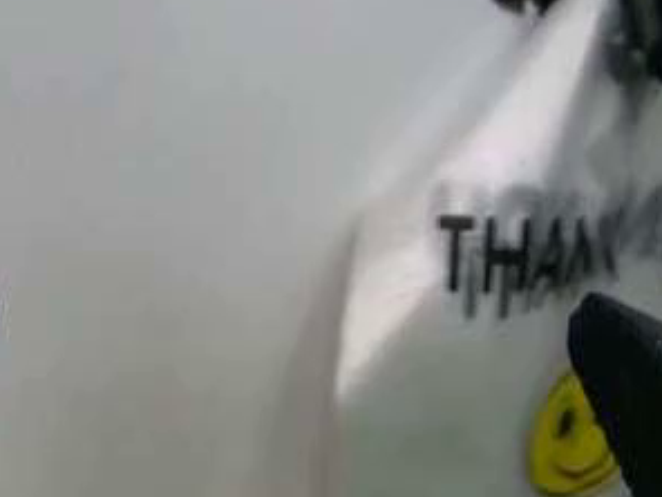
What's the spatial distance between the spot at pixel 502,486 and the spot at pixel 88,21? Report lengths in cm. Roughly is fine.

Somewhere around 28 cm.

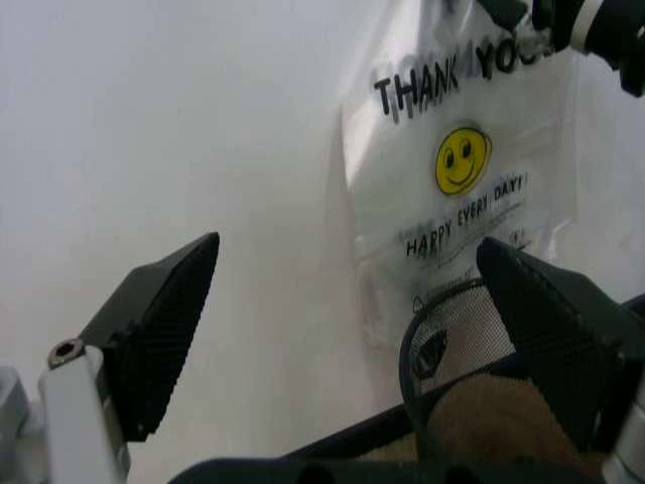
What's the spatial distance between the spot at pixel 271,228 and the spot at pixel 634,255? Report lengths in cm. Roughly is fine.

Somewhere around 64 cm.

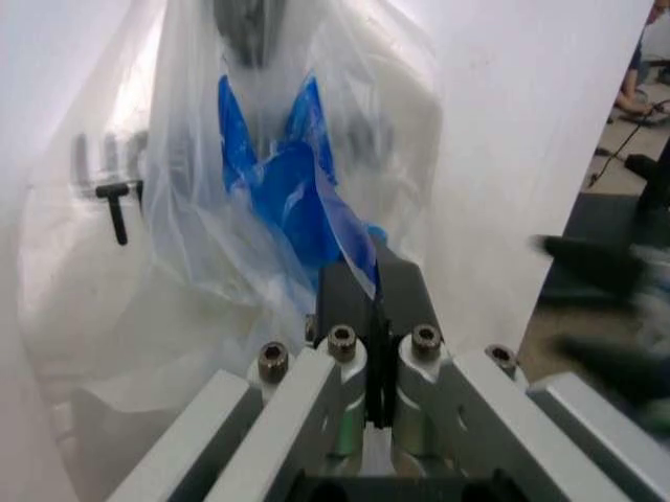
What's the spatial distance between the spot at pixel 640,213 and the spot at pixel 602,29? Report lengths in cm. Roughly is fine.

Somewhere around 91 cm.

